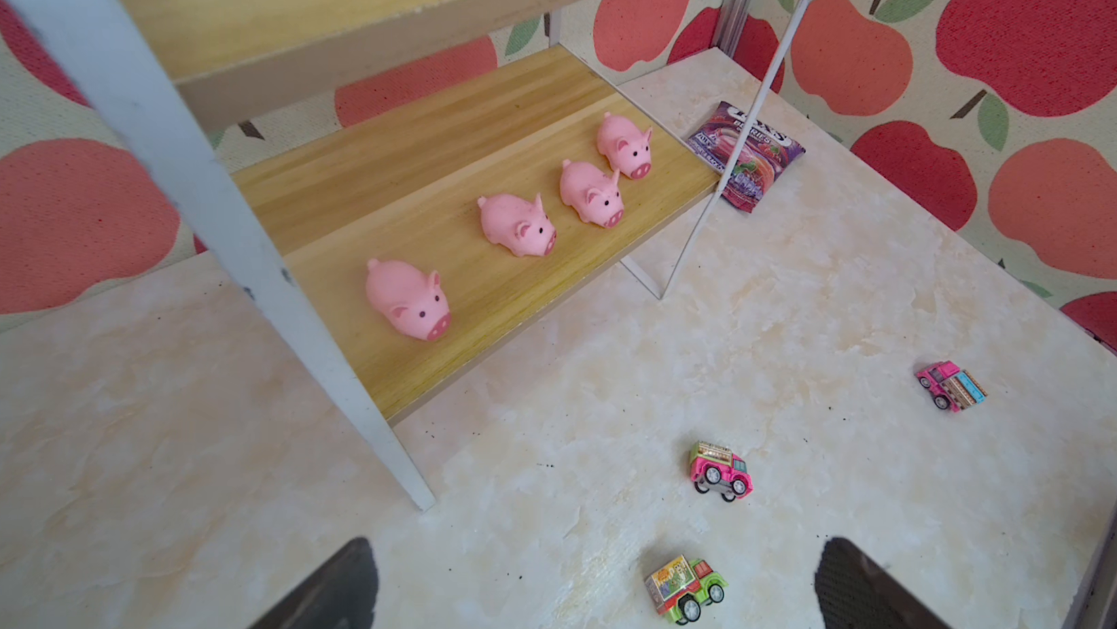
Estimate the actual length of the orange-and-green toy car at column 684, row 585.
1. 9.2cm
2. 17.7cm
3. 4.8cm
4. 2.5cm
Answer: 3. 4.8cm
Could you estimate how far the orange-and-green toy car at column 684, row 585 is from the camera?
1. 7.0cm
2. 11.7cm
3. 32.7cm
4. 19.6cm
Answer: 3. 32.7cm
